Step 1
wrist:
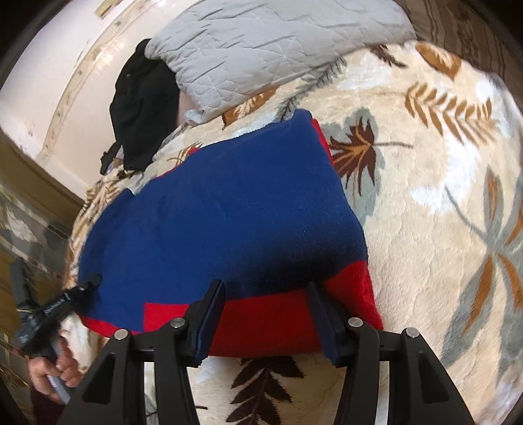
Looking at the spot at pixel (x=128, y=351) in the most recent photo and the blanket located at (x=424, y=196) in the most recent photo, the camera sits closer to the spot at pixel (x=128, y=351) in the most recent photo.
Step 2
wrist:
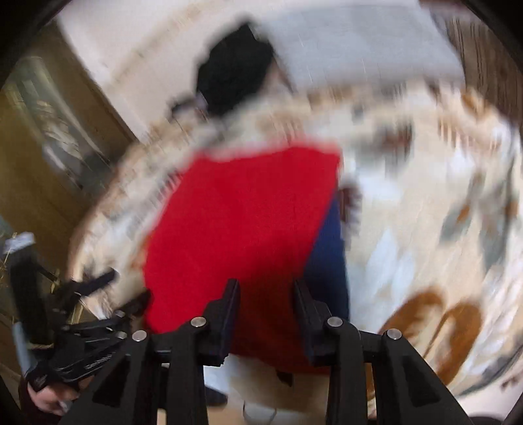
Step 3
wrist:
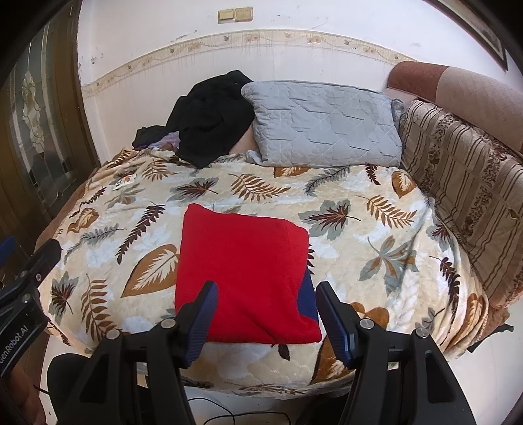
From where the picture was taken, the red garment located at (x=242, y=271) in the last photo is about 11.3 inches away.
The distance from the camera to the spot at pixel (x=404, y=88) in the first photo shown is 6.6 inches.
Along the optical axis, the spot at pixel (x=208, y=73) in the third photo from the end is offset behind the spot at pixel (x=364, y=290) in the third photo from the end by 6.9 inches.
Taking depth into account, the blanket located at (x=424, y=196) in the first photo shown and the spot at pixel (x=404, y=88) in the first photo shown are 7.2 inches apart.
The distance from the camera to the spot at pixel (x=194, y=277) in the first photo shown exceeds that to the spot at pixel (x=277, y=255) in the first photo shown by 1.0 inches.
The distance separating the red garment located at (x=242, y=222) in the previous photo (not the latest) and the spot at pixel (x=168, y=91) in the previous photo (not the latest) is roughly 48.3 inches.
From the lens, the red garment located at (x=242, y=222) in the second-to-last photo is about 5.5 inches away.
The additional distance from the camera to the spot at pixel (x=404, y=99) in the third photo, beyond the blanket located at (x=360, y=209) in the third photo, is 3.2 inches.
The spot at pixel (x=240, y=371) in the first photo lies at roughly 4.7 inches from the camera.
